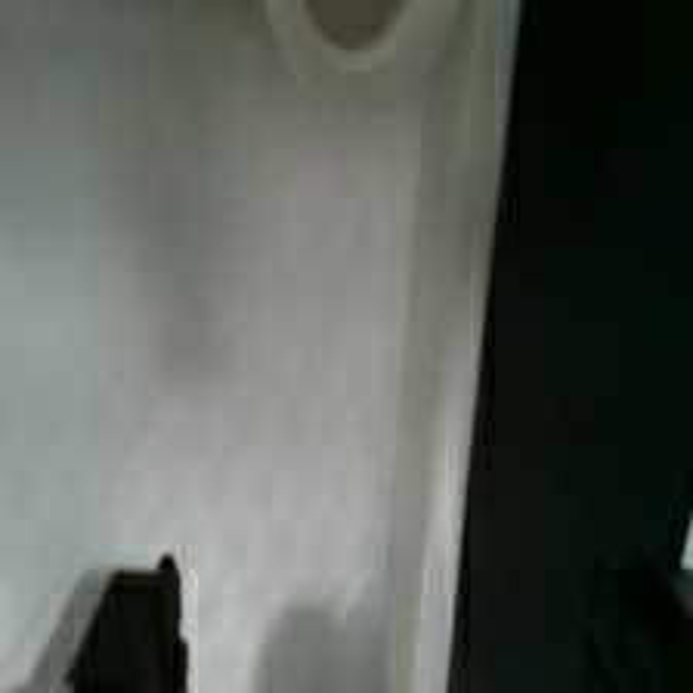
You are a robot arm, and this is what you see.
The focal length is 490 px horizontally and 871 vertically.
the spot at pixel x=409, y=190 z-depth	10.8 centimetres
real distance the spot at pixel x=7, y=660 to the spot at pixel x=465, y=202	12.3 centimetres
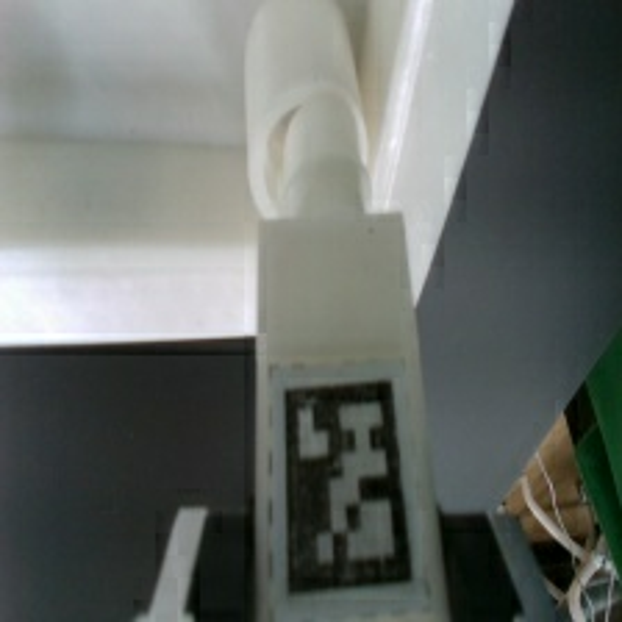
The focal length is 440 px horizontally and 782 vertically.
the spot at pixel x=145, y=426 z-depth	22.3 centimetres
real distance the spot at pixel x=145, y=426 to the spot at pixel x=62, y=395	3.8 centimetres
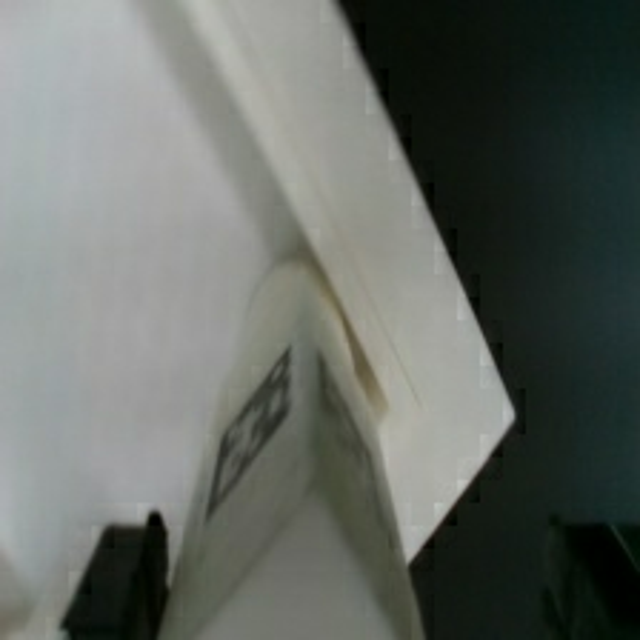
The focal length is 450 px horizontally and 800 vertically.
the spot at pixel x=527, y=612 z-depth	17.5 centimetres
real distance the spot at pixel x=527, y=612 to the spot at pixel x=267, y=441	14.2 centimetres
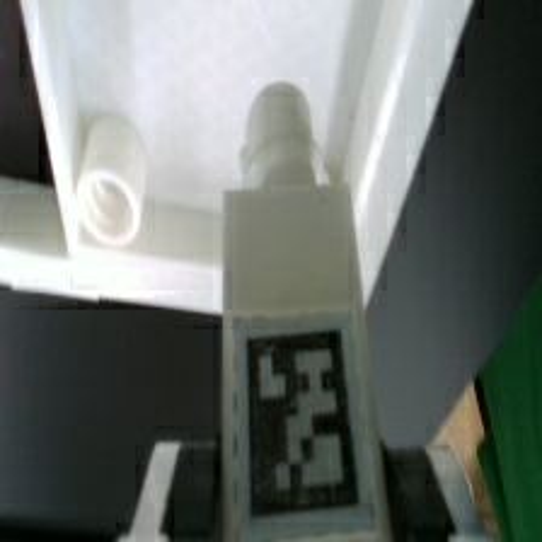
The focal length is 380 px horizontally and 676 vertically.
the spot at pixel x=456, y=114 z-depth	22.4 centimetres
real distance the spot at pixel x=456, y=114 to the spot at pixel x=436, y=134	1.2 centimetres
